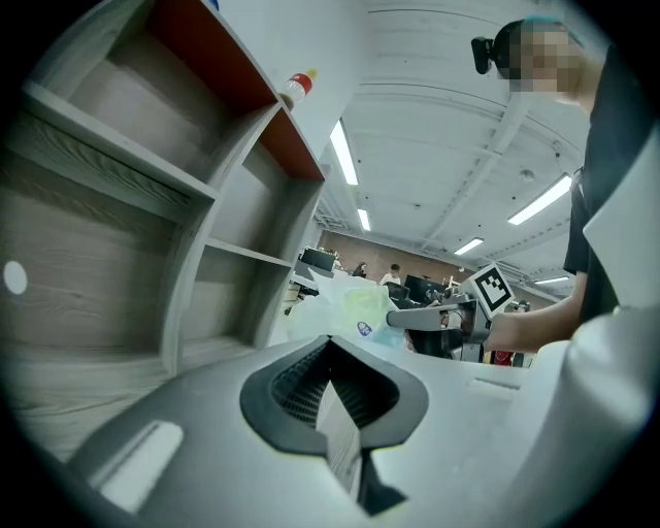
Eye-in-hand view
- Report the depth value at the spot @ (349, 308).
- 0.20 m.
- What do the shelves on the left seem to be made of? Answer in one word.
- Wood
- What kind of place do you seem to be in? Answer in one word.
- Office
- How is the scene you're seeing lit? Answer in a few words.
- Brightly, by ceiling strip lights
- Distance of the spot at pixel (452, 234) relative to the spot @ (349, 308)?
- 4.44 m.
